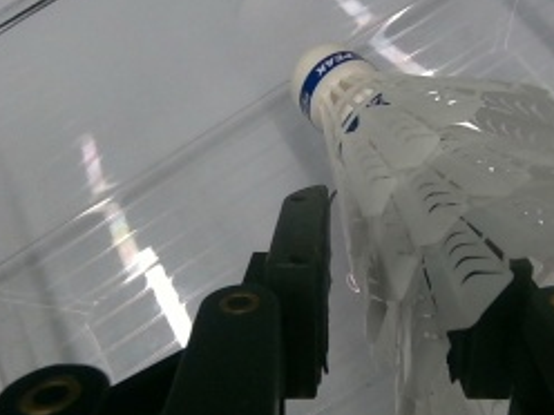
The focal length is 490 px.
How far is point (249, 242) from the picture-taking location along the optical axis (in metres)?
0.168

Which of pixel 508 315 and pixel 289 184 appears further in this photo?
pixel 289 184

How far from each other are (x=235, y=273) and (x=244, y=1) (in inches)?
4.45

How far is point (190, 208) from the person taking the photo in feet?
0.586

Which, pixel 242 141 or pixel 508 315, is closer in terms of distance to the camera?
pixel 508 315

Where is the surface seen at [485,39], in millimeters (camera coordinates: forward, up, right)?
(169, 61, 76)

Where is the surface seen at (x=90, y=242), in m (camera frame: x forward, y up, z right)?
(0.186, -0.013, -0.067)

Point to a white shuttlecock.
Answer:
(447,184)

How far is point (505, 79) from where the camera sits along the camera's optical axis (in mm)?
161

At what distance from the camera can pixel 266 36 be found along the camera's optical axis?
0.194m

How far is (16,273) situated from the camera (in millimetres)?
190

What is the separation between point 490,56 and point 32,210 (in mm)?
180

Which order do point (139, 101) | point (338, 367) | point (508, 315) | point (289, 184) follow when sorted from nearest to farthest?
1. point (508, 315)
2. point (338, 367)
3. point (289, 184)
4. point (139, 101)

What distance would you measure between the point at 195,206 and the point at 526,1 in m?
0.142

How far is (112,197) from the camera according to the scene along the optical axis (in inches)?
7.46

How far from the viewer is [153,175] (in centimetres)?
18.8

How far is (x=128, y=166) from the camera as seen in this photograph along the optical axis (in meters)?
0.192

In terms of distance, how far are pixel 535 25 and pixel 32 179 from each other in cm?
19.9
